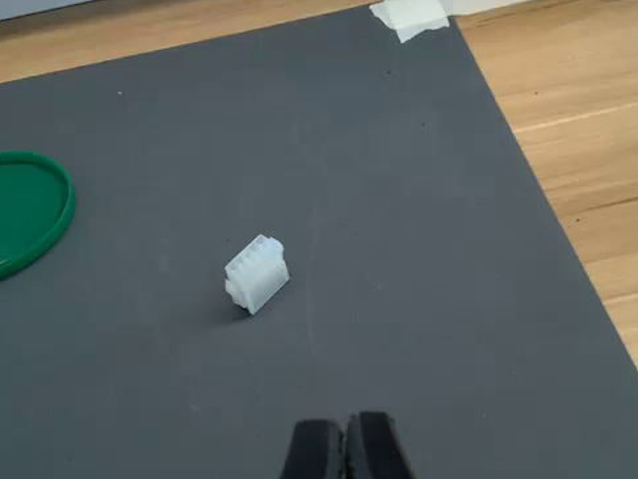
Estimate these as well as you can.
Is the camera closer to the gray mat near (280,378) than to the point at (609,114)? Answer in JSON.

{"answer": true}

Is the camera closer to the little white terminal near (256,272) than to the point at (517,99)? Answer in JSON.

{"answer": true}

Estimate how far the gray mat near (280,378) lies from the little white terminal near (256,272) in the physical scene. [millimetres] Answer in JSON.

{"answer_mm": 45}

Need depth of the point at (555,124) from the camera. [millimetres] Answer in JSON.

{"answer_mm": 396}

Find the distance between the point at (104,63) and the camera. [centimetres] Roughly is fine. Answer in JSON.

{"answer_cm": 48}

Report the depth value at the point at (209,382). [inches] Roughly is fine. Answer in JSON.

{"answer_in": 13}

